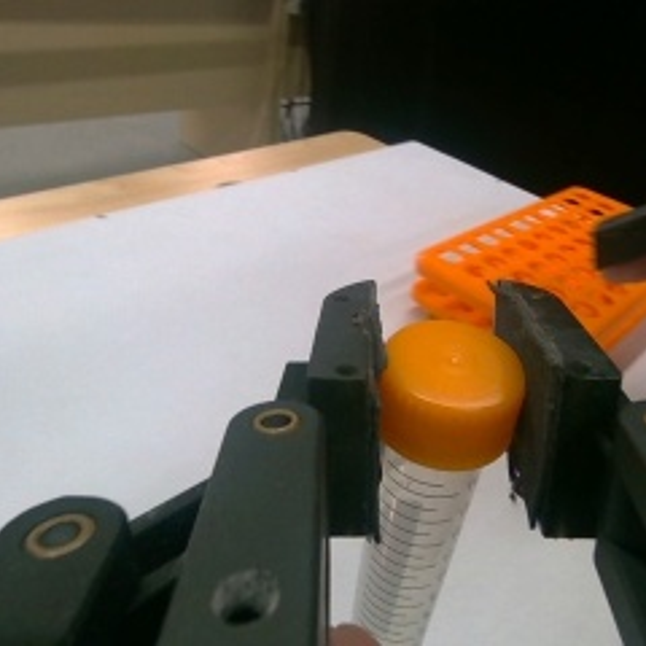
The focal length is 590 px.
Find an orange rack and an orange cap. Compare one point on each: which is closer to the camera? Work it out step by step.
Orange rack: pixel (528, 248), depth ≈ 42.4 cm
Orange cap: pixel (453, 372), depth ≈ 9.3 cm
Depths: 9.3 < 42.4
Answer: orange cap
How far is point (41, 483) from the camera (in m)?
0.26
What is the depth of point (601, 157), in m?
1.14
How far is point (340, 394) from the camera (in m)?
0.08
